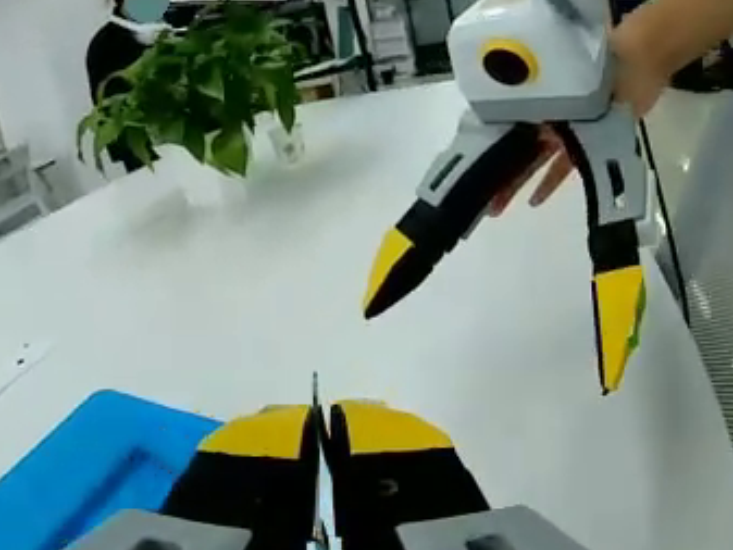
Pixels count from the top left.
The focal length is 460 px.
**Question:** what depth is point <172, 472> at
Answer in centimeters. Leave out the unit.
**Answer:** 25.1

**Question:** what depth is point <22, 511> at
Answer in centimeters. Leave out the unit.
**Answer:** 18.2

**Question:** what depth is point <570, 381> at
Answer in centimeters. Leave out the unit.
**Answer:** 27.3

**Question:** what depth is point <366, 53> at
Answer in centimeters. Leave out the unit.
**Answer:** 194.1

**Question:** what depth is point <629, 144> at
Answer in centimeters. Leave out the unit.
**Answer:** 18.3

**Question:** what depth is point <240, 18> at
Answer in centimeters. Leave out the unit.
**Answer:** 64.4

